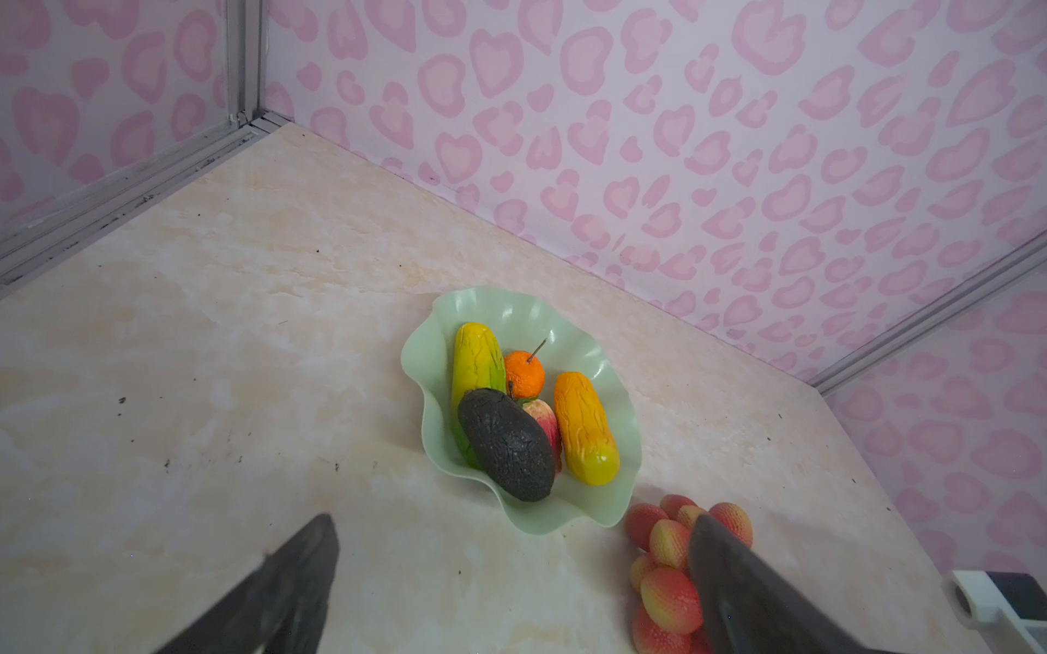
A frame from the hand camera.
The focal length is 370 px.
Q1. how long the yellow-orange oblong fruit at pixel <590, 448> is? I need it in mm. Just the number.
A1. 101

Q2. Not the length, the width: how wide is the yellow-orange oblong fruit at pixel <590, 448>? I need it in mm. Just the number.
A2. 41

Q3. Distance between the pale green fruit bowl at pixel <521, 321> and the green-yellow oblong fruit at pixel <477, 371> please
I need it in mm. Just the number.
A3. 98

